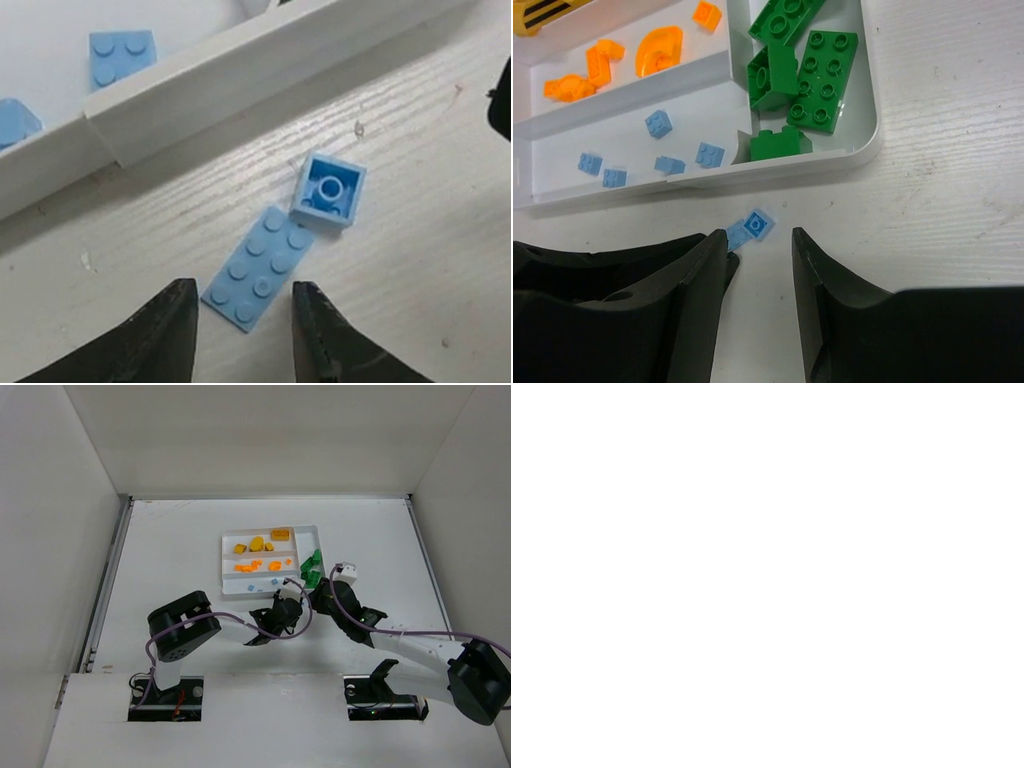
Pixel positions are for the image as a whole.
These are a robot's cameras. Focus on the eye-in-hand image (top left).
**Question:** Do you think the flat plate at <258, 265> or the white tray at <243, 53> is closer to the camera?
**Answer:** I'd say the white tray.

